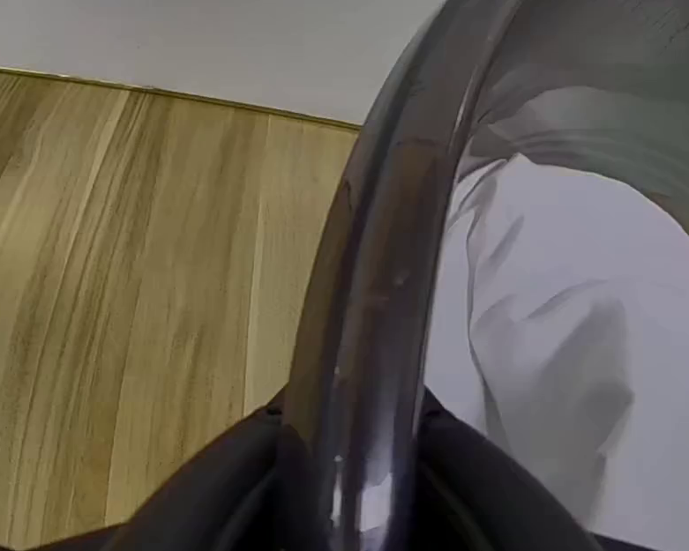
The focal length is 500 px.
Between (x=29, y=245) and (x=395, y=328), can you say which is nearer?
(x=395, y=328)

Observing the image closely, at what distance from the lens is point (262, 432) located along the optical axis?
84 millimetres

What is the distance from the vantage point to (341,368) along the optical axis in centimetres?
7.7

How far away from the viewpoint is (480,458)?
7.6cm

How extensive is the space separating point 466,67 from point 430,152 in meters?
0.024

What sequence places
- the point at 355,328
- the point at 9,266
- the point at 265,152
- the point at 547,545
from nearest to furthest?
the point at 547,545, the point at 355,328, the point at 9,266, the point at 265,152

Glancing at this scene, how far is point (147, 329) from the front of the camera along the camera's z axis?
1.046 feet

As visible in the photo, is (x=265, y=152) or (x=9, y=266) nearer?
(x=9, y=266)

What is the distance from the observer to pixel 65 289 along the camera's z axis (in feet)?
1.025

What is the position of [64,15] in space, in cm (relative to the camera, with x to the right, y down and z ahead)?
(-25.1, -21.6, 35.5)

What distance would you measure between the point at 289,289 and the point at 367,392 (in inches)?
11.58

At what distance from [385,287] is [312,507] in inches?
1.43

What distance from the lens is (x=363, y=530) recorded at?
0.231 feet

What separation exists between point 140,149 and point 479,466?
38.8 cm

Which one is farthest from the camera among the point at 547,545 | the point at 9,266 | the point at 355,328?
the point at 9,266

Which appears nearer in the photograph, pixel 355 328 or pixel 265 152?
pixel 355 328

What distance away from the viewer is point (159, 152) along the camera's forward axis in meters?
0.390

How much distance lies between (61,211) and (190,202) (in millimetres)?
102

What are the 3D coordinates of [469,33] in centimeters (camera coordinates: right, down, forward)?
(2.8, -5.3, 10.0)

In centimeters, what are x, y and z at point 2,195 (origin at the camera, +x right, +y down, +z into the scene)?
(-26.3, -5.0, 32.5)

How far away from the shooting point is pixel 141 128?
0.396 m

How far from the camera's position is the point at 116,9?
373 mm

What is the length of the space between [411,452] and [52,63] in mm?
474
